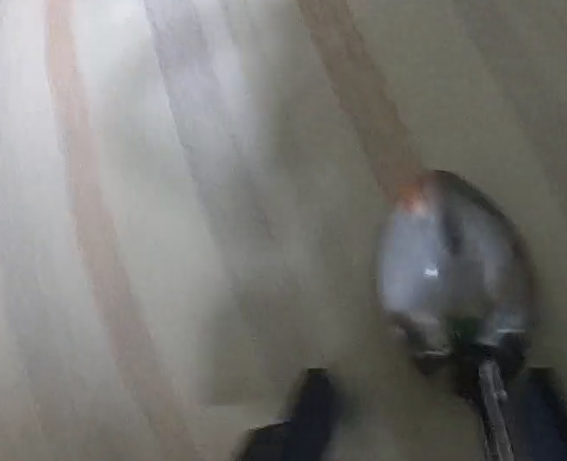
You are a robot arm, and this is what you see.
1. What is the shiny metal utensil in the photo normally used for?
Eating, stirring or serving food.
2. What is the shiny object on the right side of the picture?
It is a metal spoon.
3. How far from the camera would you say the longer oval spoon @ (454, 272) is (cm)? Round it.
11
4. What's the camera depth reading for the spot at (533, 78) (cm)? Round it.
13
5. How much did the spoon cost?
Can't tell from the photo.
